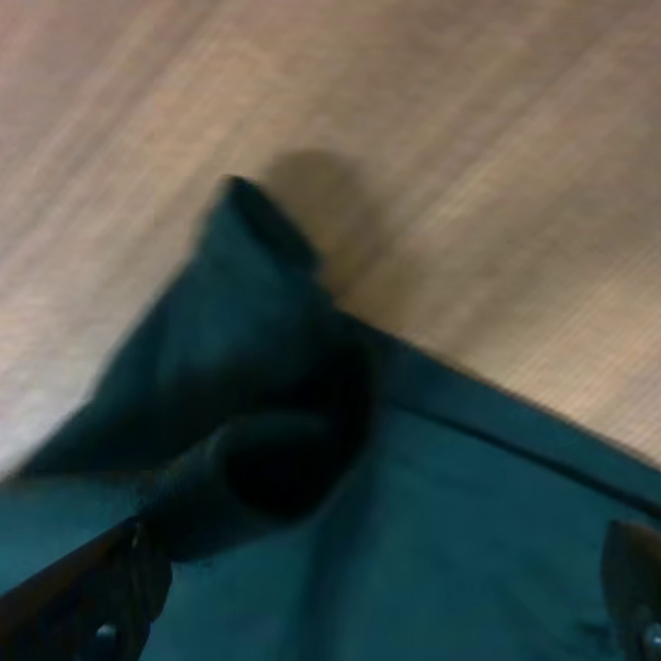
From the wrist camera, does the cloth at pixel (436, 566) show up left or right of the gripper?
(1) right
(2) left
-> 1
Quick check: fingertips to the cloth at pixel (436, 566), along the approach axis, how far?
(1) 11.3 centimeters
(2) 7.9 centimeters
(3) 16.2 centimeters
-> 2
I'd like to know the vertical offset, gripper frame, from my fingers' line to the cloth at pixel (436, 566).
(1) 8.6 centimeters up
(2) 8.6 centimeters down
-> 2
